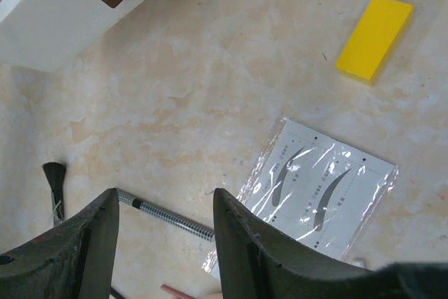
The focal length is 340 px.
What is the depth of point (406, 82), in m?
0.224
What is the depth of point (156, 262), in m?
0.335
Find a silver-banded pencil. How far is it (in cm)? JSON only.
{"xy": [164, 216], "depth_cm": 32.6}
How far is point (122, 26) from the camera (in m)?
0.372
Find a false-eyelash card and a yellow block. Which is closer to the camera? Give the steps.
False-eyelash card: at (315, 189), depth ≈ 25.3 cm
Yellow block: at (375, 38), depth ≈ 21.3 cm
Compare the depths: 21.3 < 25.3
Answer: yellow block
